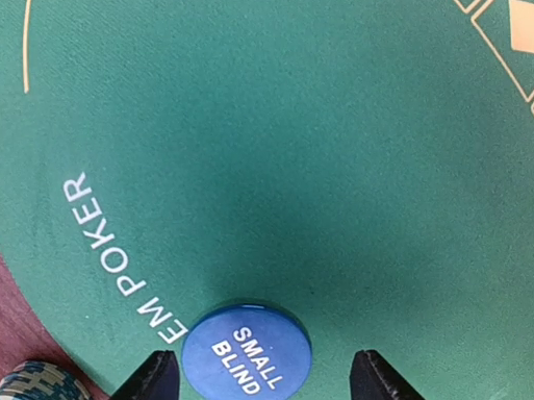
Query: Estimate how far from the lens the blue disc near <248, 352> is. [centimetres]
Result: Around 12 centimeters
